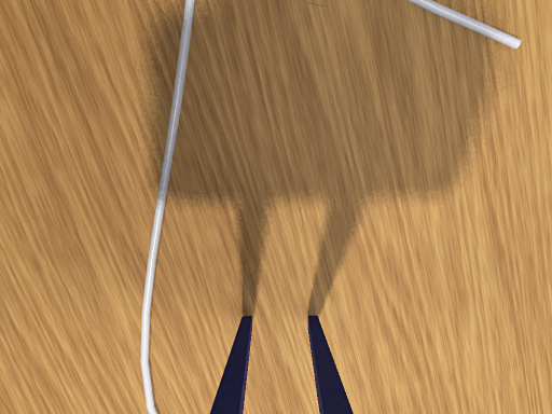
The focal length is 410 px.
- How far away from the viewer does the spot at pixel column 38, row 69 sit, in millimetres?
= 140
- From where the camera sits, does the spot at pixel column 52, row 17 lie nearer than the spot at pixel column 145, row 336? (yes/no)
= Yes.
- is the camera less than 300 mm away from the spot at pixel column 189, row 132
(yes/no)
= Yes.
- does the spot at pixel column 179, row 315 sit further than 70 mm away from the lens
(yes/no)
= Yes.
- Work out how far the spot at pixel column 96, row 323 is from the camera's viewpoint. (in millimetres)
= 164
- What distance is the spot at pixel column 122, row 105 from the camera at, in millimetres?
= 143
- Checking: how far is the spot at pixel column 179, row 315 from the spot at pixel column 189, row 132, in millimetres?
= 73
